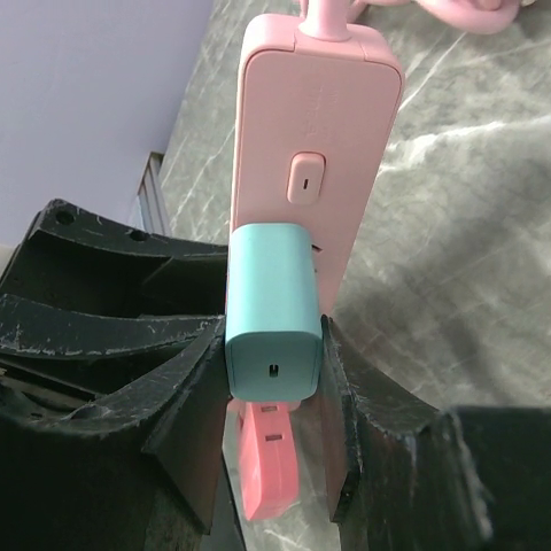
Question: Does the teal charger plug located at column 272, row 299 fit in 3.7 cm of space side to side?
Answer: Yes

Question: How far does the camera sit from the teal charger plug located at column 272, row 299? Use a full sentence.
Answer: The range from the camera to the teal charger plug located at column 272, row 299 is 12.6 cm.

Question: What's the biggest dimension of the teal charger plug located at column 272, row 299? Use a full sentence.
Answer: The length of the teal charger plug located at column 272, row 299 is about 5.6 cm.

